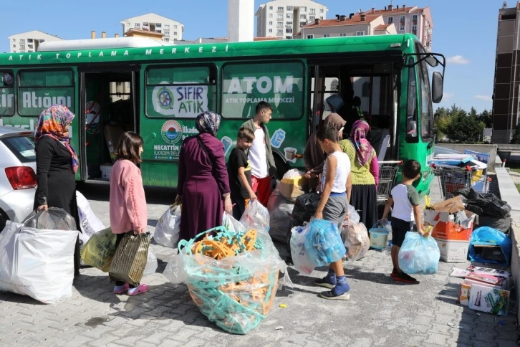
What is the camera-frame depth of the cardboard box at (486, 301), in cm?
459.0
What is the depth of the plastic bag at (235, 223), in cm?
517.2
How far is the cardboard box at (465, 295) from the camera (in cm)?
475.0
